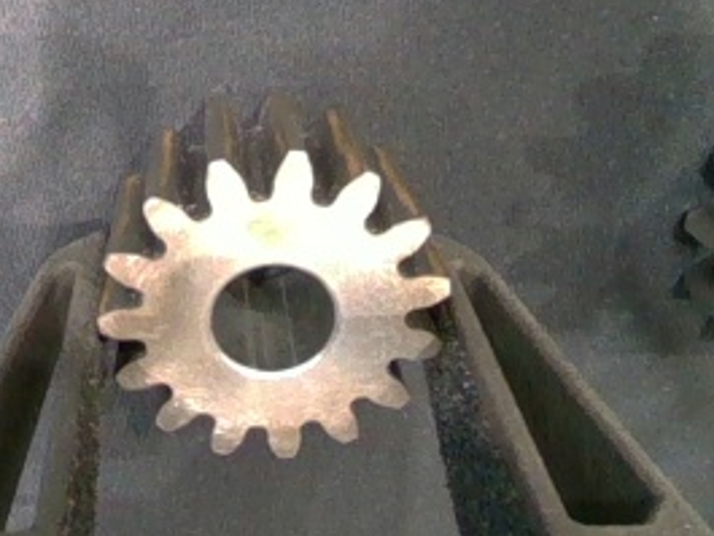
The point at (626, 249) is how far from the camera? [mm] 138mm
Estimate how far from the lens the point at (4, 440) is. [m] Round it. 0.08m
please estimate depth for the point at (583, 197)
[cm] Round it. 13cm
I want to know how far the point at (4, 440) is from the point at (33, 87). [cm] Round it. 5cm
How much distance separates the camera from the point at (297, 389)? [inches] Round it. 4in
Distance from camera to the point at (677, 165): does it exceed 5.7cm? yes
